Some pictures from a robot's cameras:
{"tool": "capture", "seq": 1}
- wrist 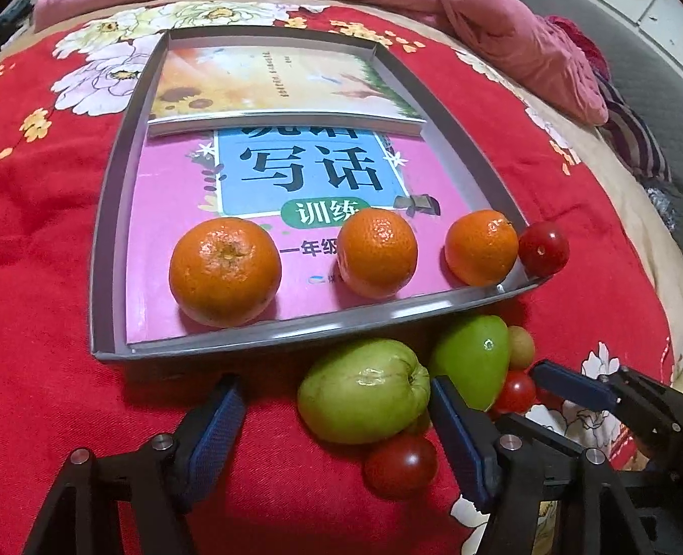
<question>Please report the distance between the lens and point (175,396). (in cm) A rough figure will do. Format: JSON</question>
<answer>{"answer_cm": 10}</answer>
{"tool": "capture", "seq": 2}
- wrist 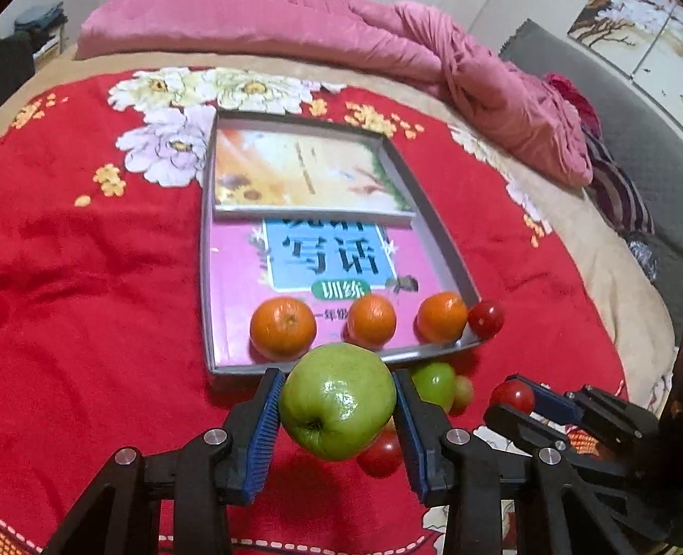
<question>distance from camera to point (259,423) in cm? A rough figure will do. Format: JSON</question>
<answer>{"answer_cm": 8}</answer>
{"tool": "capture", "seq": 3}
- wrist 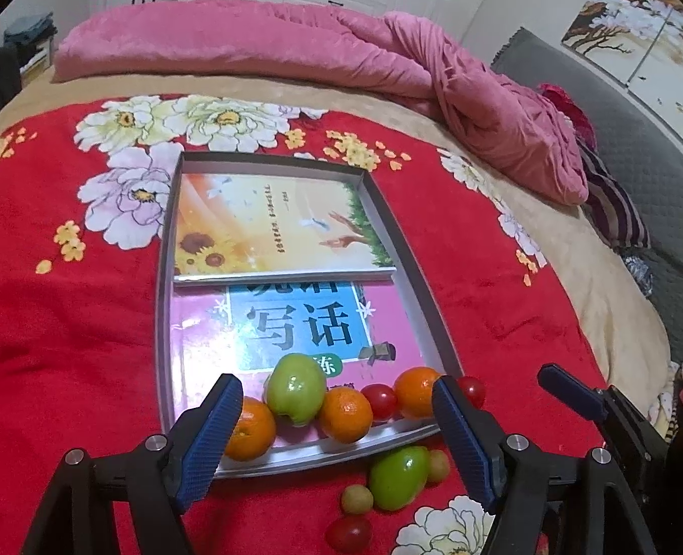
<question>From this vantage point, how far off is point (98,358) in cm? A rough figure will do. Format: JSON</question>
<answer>{"answer_cm": 17}</answer>
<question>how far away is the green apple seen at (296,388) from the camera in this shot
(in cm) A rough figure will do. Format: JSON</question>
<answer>{"answer_cm": 18}</answer>
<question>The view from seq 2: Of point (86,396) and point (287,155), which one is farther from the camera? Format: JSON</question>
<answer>{"answer": "point (287,155)"}</answer>
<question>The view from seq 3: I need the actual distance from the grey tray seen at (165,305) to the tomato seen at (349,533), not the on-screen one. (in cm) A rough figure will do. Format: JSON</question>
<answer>{"answer_cm": 20}</answer>
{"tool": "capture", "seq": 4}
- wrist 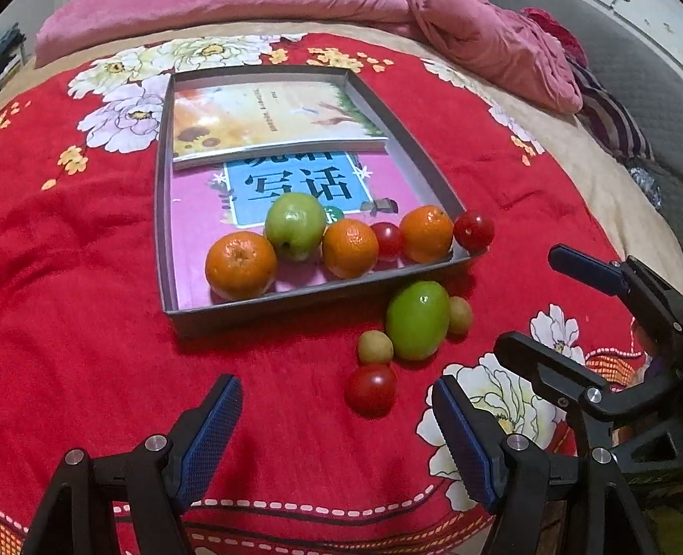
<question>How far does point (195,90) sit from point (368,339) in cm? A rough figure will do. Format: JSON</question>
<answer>{"answer_cm": 32}</answer>
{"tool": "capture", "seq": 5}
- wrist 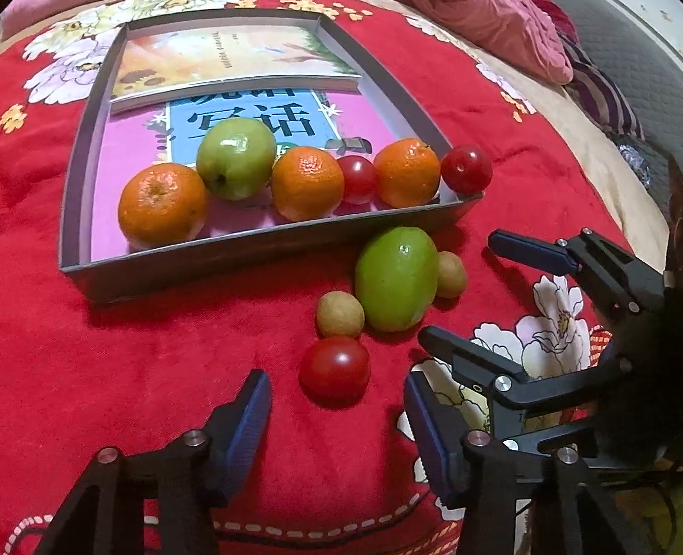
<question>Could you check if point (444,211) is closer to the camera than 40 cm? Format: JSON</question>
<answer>{"answer": true}</answer>
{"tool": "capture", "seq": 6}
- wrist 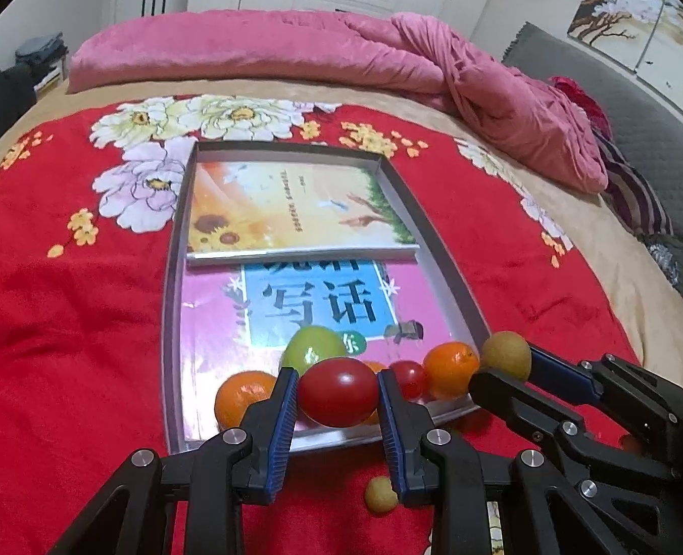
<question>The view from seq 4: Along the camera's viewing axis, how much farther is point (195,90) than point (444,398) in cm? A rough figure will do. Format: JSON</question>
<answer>{"answer_cm": 18}</answer>
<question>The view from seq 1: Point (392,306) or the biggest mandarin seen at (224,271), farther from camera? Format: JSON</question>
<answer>{"answer": "point (392,306)"}</answer>
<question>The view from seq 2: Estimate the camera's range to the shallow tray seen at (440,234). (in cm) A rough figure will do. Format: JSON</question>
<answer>{"answer_cm": 31}</answer>
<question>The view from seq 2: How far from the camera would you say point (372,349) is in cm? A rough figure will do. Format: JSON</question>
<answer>{"answer_cm": 21}</answer>
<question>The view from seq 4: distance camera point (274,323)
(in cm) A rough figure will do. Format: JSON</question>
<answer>{"answer_cm": 18}</answer>
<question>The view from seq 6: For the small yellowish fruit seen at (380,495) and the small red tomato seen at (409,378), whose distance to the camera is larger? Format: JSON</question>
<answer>{"answer": "small red tomato"}</answer>
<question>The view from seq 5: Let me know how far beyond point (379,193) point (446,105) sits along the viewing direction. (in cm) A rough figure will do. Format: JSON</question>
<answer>{"answer_cm": 10}</answer>
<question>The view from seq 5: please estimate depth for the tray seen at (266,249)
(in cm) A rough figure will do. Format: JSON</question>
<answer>{"answer_cm": 13}</answer>
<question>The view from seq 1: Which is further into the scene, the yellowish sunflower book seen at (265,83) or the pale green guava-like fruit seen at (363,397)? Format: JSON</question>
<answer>{"answer": "yellowish sunflower book"}</answer>
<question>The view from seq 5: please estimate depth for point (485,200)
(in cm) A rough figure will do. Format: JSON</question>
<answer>{"answer_cm": 22}</answer>
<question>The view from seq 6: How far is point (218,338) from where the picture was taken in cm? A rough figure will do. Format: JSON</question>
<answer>{"answer_cm": 19}</answer>
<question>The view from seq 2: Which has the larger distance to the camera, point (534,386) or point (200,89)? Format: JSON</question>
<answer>{"answer": "point (200,89)"}</answer>
